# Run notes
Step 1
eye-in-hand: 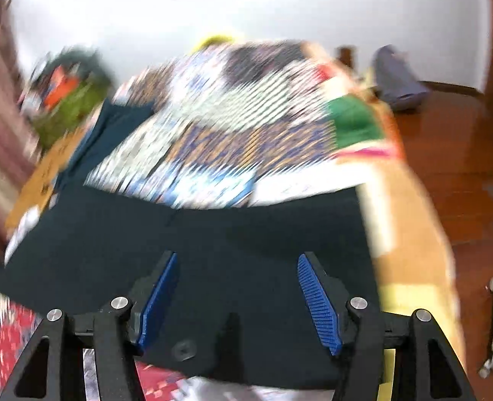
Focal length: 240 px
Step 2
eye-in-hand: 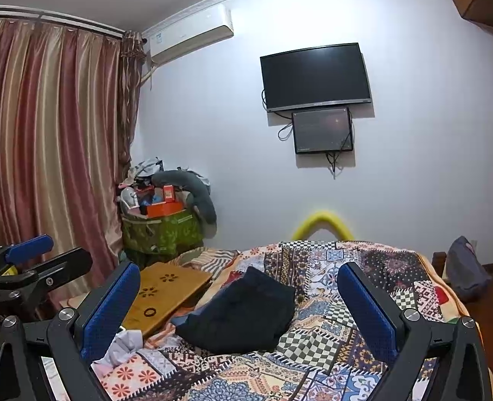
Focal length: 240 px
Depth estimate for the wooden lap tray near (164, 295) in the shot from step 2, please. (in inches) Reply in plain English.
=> From the lens, the wooden lap tray near (164, 295) in the shot from step 2 is about 31.9 in away.
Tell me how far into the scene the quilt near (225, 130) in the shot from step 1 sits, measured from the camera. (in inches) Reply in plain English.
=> The quilt near (225, 130) in the shot from step 1 lies at roughly 18.2 in from the camera.
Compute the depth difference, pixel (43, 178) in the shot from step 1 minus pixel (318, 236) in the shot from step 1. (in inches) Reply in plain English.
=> How much farther pixel (43, 178) in the shot from step 1 is than pixel (318, 236) in the shot from step 1 from the camera: 19.7 in.
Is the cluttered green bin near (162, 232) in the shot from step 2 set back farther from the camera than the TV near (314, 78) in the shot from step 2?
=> Yes
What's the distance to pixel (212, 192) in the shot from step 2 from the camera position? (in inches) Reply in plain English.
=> Looking through the camera, pixel (212, 192) in the shot from step 2 is about 76.6 in away.
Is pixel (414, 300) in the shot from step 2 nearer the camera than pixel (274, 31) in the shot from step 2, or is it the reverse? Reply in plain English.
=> Of pixel (414, 300) in the shot from step 2 and pixel (274, 31) in the shot from step 2, the one in front from the camera's view is pixel (414, 300) in the shot from step 2.
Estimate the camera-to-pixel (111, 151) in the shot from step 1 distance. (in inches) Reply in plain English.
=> The z-distance from the camera to pixel (111, 151) in the shot from step 1 is 21.4 in.
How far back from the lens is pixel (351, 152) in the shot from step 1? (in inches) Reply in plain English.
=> Pixel (351, 152) in the shot from step 1 sits 11.6 in from the camera.
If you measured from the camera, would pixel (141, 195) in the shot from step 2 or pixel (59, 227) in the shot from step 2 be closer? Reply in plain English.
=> Comparing pixel (141, 195) in the shot from step 2 and pixel (59, 227) in the shot from step 2, the smaller distance from the camera belongs to pixel (59, 227) in the shot from step 2.
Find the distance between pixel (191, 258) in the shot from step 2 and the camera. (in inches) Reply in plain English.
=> The camera is separated from pixel (191, 258) in the shot from step 2 by 47.9 in.
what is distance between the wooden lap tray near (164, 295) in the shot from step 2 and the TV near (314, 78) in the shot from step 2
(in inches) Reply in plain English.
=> The wooden lap tray near (164, 295) in the shot from step 2 and the TV near (314, 78) in the shot from step 2 sit about 60.1 in from each other.
